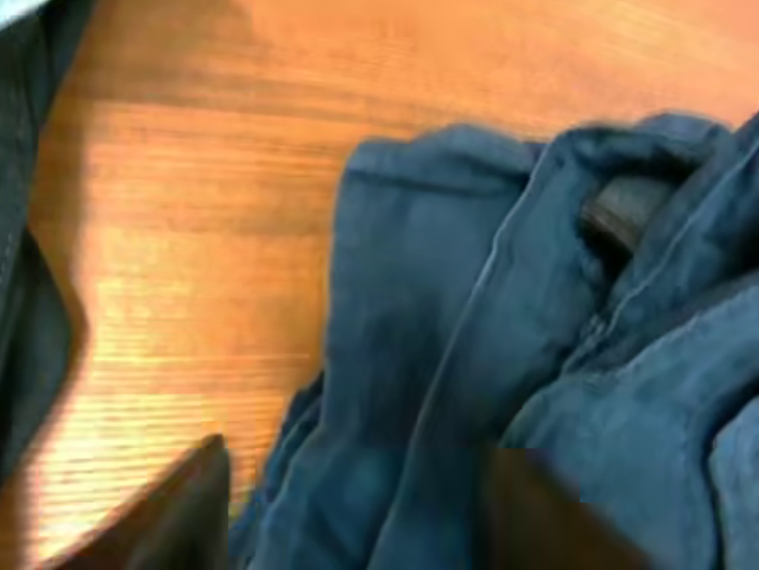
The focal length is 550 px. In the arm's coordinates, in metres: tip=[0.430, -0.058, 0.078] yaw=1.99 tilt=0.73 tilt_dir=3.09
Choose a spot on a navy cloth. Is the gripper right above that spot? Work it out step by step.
Navy cloth: pixel (535, 356)
Where the gripper would land: (255, 415)
Error right in the image: about 0.088 m
Error up in the image: about 0.021 m
Image right, in the arm's axes = (cos(yaw), sin(yaw)) = (cos(1.99), sin(1.99)) = (-0.407, 0.913)
Image up, in the arm's axes = (-sin(yaw), cos(yaw)) = (-0.913, -0.407)
Move = error right * image right + error up * image up = 0.088 * (-0.407, 0.913) + 0.021 * (-0.913, -0.407) = (-0.055, 0.072) m
Target = tip + move = (0.430, -0.058) + (-0.055, 0.072) = (0.375, 0.014) m
Distance to move = sqrt((-0.055)^2 + 0.072^2) = 0.091 m
Lined up (within 0.02 m)? 0.091 >= 0.02, so no
